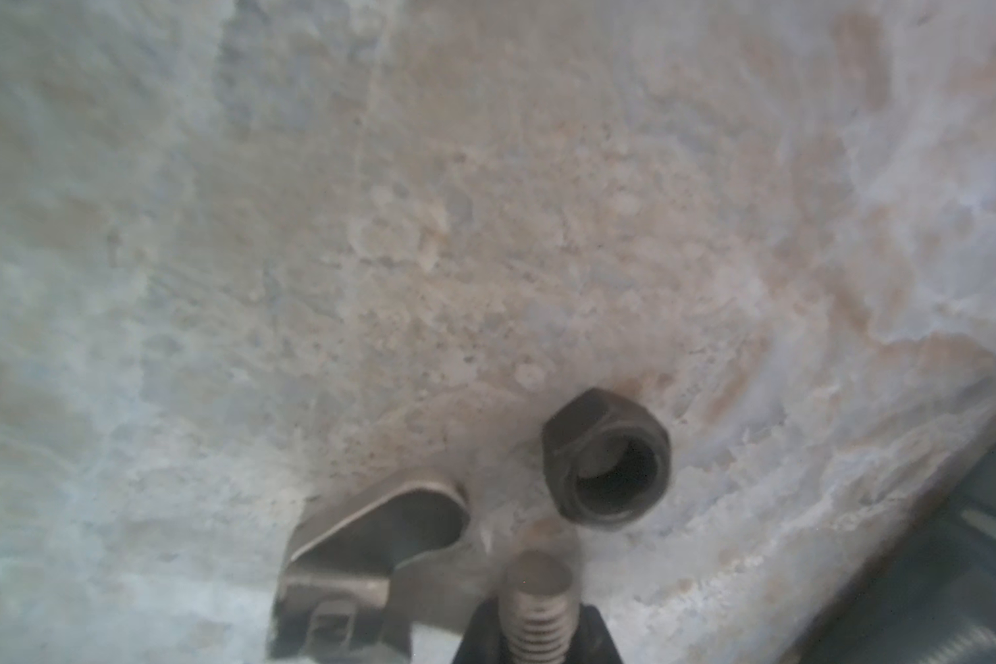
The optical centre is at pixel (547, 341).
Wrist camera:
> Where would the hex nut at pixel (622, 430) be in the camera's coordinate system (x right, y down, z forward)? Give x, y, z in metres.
[0.015, 0.009, 0.073]
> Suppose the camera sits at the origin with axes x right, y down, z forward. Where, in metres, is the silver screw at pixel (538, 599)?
[0.002, 0.039, 0.079]
